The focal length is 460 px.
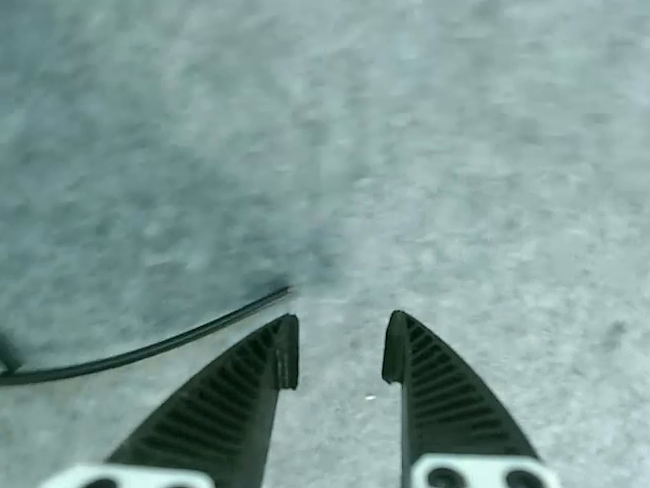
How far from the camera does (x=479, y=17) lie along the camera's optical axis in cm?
12.9

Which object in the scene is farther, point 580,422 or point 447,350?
point 580,422

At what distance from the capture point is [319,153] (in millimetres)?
135

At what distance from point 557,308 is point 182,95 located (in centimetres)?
13.2

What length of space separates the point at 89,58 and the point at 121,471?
0.11m

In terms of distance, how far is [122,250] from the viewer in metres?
0.14

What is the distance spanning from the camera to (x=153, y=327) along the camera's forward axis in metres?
0.14

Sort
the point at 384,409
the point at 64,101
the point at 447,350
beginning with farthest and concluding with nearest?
the point at 384,409, the point at 64,101, the point at 447,350

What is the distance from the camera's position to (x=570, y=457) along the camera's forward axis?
0.16 meters

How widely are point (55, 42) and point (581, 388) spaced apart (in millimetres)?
193

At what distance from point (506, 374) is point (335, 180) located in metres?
0.09

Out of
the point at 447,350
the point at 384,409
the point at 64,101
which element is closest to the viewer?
the point at 447,350

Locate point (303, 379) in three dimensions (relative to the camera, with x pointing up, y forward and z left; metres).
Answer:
(-0.044, 0.150, 0.007)

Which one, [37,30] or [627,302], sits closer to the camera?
[37,30]

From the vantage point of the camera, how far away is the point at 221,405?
0.308 ft

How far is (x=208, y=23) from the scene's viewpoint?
127mm

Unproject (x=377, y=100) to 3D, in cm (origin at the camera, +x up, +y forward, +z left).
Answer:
(4.1, 13.2, -1.5)

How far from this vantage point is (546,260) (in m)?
0.14

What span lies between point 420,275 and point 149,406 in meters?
0.10

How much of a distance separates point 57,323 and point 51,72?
2.87 inches

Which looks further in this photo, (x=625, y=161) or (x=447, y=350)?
(x=625, y=161)

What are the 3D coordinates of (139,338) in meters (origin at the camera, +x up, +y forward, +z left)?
(-0.029, 0.145, 0.058)

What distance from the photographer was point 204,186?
136 mm
